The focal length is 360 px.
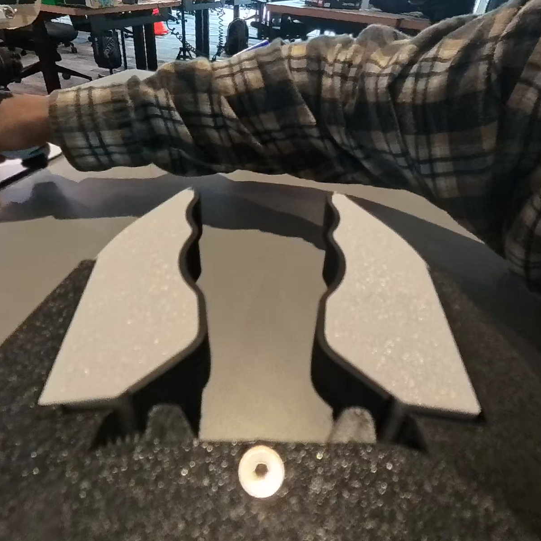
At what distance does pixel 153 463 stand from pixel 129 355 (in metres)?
0.023

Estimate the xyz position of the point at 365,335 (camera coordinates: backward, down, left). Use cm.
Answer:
(-7.7, 1.2, -1.9)

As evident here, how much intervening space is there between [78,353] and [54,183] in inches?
15.66

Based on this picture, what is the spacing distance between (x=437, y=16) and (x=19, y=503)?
203.8 centimetres

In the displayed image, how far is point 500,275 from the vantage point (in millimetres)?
343

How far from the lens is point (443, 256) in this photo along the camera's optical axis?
1.171 feet

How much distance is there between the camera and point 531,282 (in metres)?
0.277

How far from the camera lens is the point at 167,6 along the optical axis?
100.54 inches

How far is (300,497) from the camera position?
0.170 feet

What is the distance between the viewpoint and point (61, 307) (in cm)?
7.9

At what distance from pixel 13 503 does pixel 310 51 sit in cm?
33.9

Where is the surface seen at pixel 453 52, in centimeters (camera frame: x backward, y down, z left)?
(-24.4, -16.0, -13.2)

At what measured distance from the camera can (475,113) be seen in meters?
0.243

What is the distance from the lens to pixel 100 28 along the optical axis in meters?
2.024

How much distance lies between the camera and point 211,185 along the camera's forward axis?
1.381ft

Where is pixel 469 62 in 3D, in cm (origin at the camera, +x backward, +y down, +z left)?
(-23.6, -14.7, -13.8)
